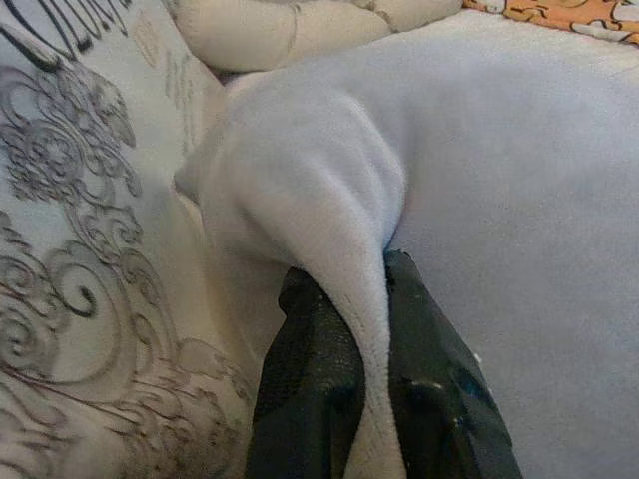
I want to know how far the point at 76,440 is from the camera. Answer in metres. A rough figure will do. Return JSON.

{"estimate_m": 0.11}

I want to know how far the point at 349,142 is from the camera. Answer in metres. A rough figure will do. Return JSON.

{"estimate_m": 0.10}

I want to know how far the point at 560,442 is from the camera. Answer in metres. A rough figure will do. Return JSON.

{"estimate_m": 0.07}

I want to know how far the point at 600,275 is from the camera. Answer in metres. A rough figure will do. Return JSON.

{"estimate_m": 0.09}

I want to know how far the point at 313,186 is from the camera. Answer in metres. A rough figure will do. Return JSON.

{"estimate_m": 0.08}

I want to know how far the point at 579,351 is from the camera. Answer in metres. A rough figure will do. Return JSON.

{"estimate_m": 0.08}

